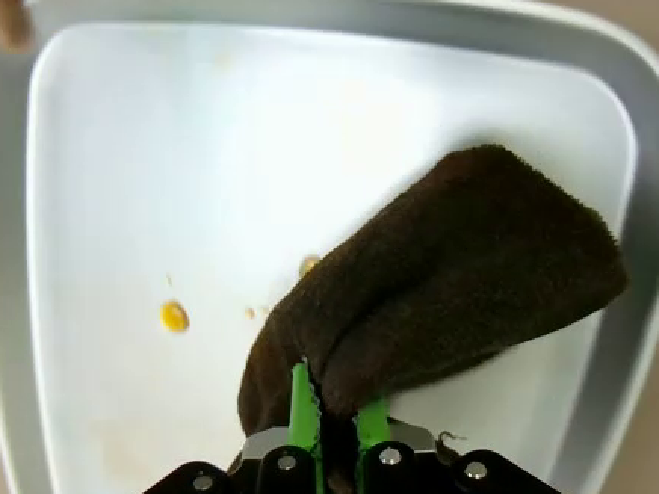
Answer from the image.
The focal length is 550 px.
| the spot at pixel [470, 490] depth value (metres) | 0.09 |
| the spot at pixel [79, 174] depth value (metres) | 0.23 |
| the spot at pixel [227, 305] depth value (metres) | 0.24 |
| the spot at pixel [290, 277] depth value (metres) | 0.23 |
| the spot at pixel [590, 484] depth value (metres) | 0.20 |
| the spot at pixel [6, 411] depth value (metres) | 0.25 |
